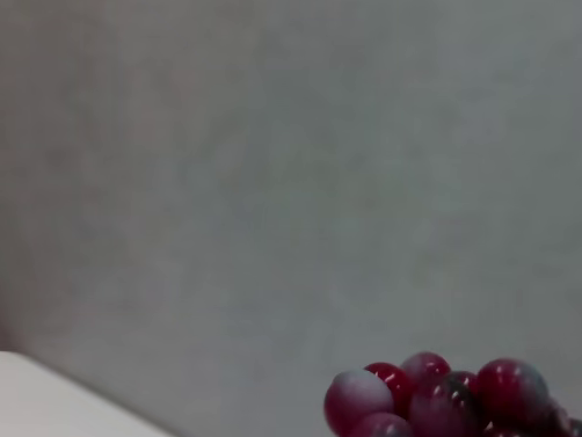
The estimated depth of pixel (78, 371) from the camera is 26.3 in.
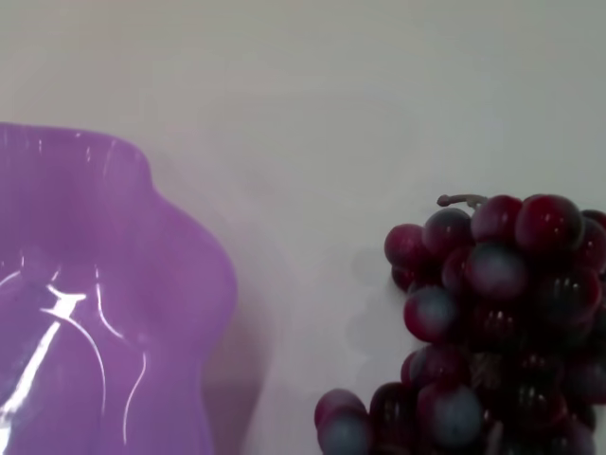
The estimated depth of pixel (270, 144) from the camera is 11.3 in.
